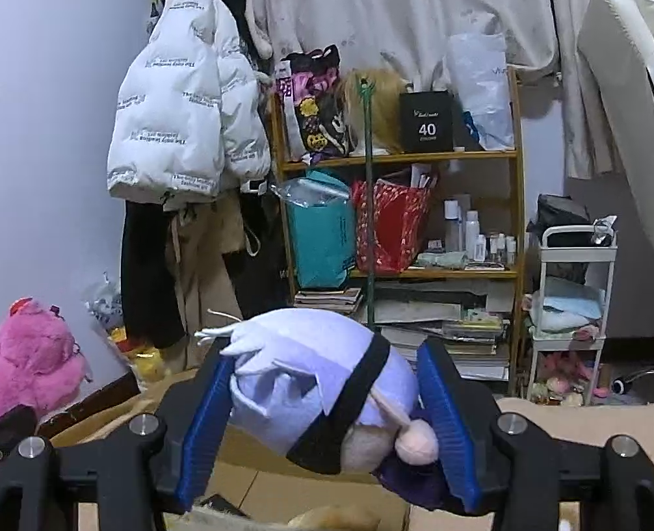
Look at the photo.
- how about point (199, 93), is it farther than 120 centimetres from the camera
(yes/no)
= no
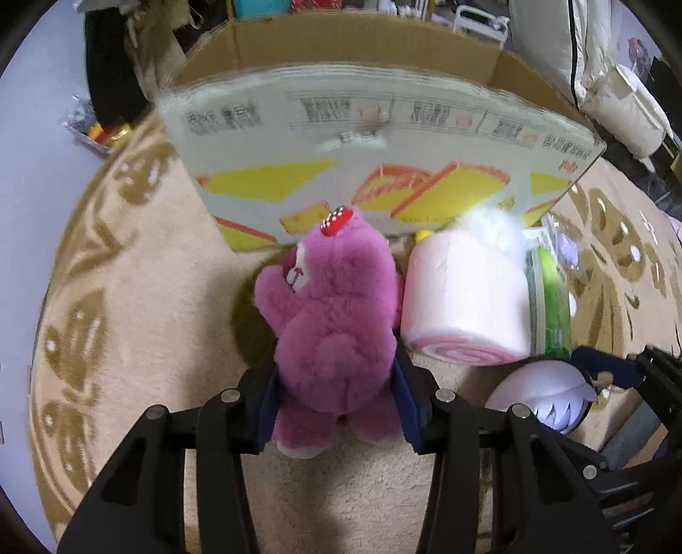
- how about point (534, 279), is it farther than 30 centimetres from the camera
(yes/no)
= no
